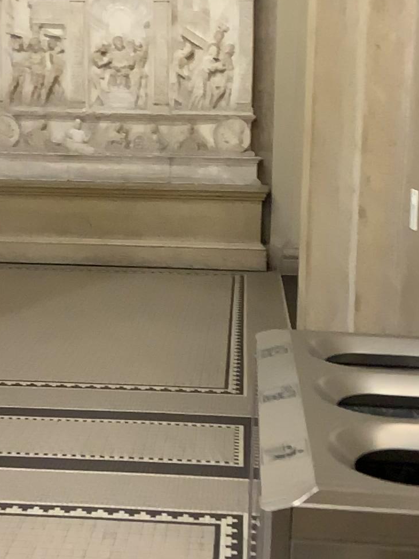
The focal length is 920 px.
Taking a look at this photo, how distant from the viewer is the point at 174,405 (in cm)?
453

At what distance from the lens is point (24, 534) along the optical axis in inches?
129

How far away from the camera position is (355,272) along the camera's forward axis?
11.9ft

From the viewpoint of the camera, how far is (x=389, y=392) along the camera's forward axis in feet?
5.76

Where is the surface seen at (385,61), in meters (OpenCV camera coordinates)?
(0.66, -0.81, 3.39)

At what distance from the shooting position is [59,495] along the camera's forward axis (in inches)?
140

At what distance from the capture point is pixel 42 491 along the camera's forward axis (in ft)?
11.8

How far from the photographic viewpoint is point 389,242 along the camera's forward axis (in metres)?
3.50

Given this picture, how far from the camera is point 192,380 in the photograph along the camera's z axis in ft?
15.9

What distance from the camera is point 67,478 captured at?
371cm
